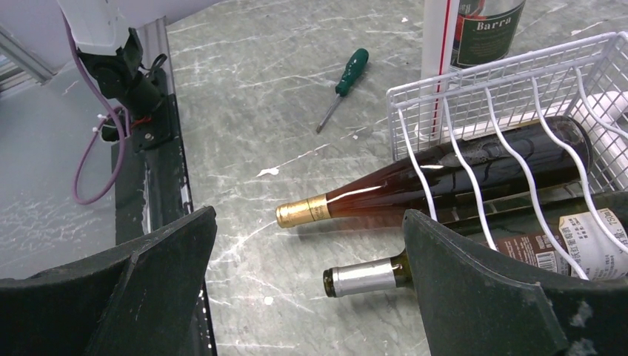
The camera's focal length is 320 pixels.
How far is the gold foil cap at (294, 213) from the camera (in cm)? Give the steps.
Actual span ~ 6.1 cm
Edge pixels: (276, 218), (326, 206)
Span in pixels = sqrt((326 - 276)**2 + (218 - 206)**2) = 51 px
Distance from the camera = focal length * actual span / span in pixels = 320 * 6.1 / 51 = 38.3 cm
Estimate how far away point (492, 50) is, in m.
0.41
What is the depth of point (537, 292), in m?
0.06
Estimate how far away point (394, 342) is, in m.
0.32
